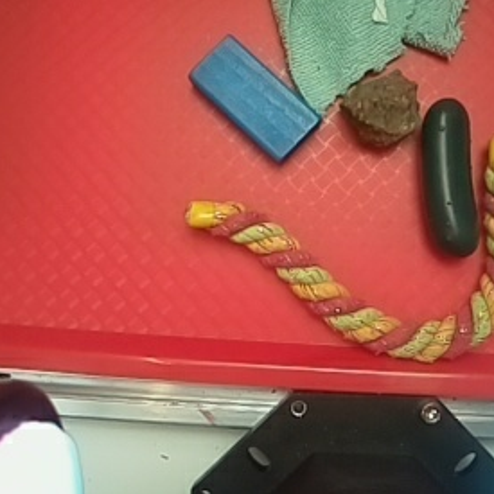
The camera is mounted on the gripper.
(1) the blue block broader than 20 mm
Write 1 for yes and 0 for no.
Solution: 1
(2) Estimate the true distance between the blue block at (255, 97) and the blue cloth at (358, 6). (Unit: millimeters)
Solution: 68 mm
(3) Looking at this picture, how long is the blue block? (Unit: millimeters)
Solution: 63 mm
